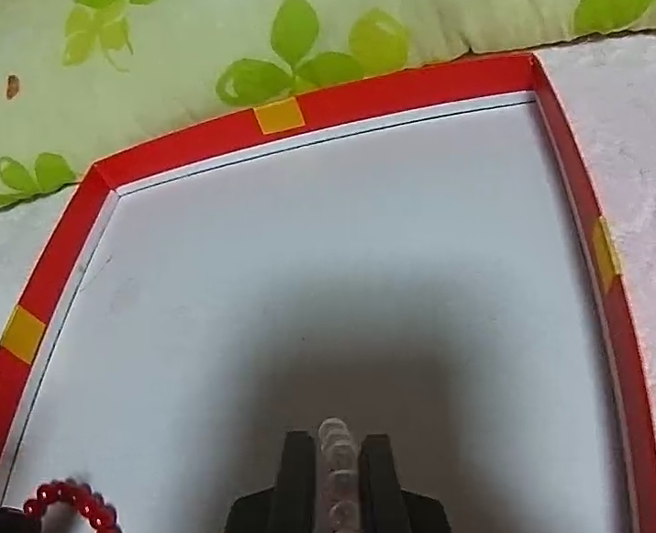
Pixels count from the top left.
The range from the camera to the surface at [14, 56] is 37 cm.
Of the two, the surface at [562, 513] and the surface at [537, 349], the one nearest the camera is the surface at [562, 513].
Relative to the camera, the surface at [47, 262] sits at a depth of 28 cm.
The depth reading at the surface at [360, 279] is 23 cm.
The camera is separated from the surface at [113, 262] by 30 cm.
